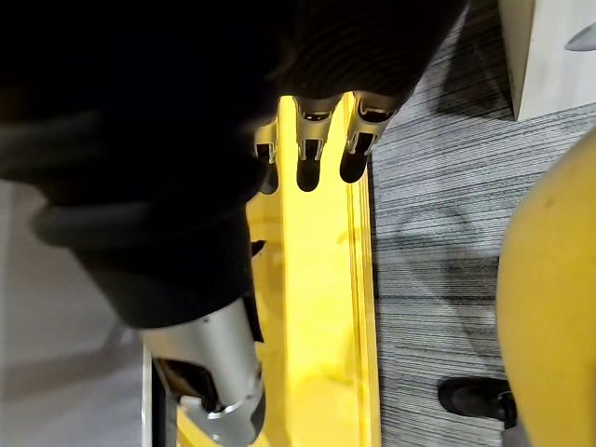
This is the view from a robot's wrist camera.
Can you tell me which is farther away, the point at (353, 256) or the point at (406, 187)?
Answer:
point at (406, 187)
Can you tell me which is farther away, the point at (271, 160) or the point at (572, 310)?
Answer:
point at (271, 160)
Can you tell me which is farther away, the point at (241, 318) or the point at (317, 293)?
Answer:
point at (317, 293)
